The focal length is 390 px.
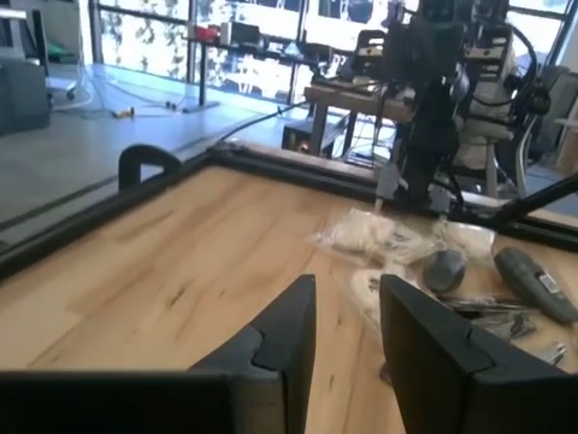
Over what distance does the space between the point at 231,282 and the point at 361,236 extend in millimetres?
175

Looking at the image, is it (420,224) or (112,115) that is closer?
(420,224)

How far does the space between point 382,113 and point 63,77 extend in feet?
13.119

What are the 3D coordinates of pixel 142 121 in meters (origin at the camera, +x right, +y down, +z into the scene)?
(-1.444, -0.949, 3.987)

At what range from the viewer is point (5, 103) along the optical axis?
122.54 inches

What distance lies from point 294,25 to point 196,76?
1.372 m

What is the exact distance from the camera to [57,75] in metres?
4.364

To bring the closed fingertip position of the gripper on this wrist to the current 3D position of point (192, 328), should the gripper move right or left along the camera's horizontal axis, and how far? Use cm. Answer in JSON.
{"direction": "left", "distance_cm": 10.2}

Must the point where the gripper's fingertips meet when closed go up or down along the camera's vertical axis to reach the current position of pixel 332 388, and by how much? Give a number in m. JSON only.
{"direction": "down", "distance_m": 0.115}

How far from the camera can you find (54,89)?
3923 millimetres

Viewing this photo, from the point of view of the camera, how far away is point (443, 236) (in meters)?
0.554

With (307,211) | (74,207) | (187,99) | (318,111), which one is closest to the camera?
(307,211)

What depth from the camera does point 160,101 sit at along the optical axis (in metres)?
4.540

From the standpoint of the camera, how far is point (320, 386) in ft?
0.997

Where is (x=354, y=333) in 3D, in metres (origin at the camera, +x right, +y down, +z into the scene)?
(0.062, 0.110, 0.363)

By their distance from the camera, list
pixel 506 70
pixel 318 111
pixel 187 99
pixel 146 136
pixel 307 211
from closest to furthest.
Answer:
pixel 506 70 → pixel 307 211 → pixel 318 111 → pixel 146 136 → pixel 187 99

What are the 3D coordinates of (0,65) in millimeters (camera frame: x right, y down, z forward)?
(-2117, -1112, 3022)

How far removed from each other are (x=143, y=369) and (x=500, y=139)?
2.005 m

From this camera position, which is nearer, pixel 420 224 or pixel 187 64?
pixel 420 224

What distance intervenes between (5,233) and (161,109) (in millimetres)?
2806

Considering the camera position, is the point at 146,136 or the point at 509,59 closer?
the point at 509,59

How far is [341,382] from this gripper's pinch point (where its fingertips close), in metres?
0.232

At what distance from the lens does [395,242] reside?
0.500 meters

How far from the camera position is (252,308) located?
0.379 m

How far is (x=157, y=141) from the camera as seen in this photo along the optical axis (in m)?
3.498

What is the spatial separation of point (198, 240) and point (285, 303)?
0.408 metres

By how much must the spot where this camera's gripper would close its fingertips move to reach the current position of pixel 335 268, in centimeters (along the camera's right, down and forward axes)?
(3.7, 4.1, 35.4)
